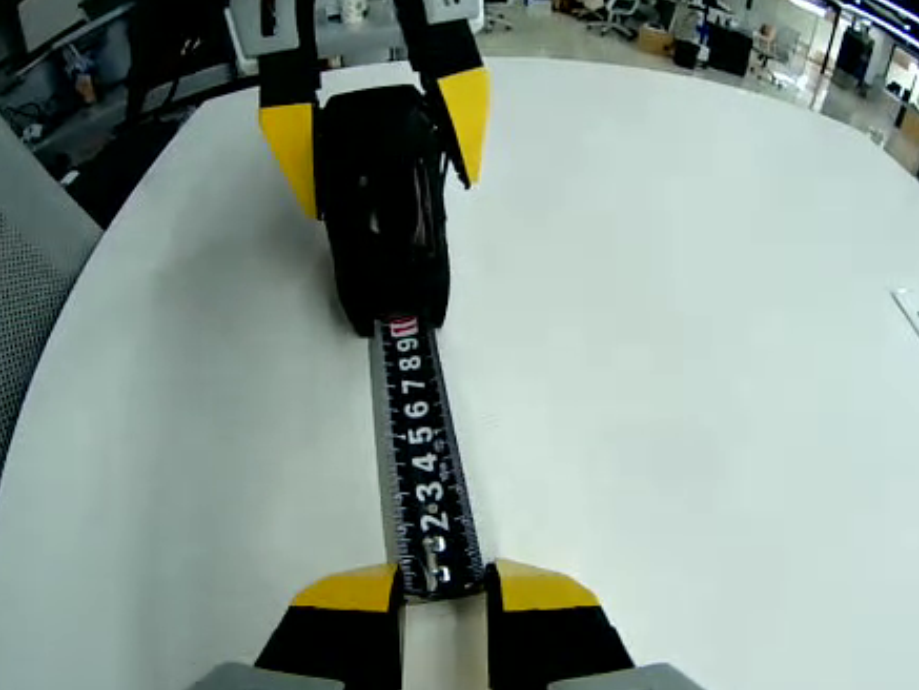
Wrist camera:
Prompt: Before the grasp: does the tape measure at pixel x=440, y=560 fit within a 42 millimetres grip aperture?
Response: yep

